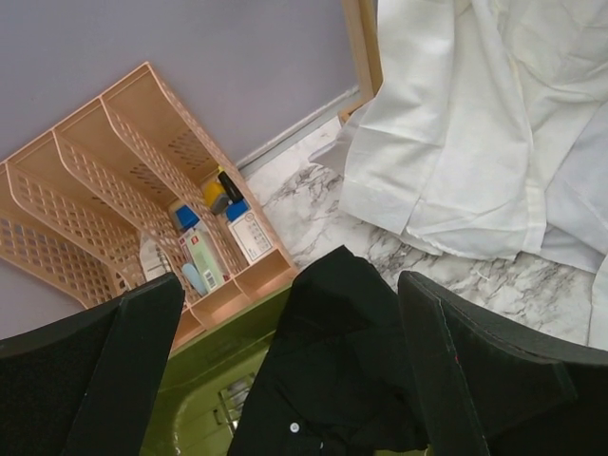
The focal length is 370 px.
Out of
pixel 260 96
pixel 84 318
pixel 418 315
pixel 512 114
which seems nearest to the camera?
pixel 84 318

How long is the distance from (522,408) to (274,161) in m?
0.693

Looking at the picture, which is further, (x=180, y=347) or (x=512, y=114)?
(x=512, y=114)

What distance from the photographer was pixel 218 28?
0.528 m

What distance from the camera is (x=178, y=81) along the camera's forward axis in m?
0.561

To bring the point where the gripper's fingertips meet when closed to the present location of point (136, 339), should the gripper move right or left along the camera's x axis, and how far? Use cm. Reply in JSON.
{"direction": "left", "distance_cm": 4.3}

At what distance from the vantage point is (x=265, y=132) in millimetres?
732

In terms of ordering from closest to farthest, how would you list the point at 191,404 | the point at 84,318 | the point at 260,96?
the point at 84,318 < the point at 191,404 < the point at 260,96

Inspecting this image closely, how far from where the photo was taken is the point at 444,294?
11.3cm

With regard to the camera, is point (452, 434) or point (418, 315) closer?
point (452, 434)

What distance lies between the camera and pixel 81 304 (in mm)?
608

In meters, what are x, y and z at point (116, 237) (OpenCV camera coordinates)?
(-0.344, 0.007, 0.666)

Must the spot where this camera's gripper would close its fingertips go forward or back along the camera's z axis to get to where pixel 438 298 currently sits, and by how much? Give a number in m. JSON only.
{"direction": "back", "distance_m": 0.041}

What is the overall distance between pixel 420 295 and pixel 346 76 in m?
0.678

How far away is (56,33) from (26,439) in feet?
1.733

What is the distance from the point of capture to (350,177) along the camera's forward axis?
1.989 ft

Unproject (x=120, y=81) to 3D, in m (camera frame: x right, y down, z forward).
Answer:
(-0.258, -0.209, 0.509)

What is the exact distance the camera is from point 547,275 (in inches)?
20.78

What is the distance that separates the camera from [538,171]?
0.521 m

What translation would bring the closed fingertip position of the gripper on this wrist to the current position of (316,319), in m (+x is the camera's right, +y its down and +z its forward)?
(0.019, 0.092, 0.324)

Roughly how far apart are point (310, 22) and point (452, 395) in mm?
622

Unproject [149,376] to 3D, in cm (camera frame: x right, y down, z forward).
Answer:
(-5.0, 4.5, 11.6)

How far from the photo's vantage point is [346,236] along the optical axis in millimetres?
633

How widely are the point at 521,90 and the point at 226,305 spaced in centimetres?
54.2

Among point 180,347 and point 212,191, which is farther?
point 212,191

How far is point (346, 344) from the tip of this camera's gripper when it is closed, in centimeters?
34.1

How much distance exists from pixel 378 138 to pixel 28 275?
567 mm
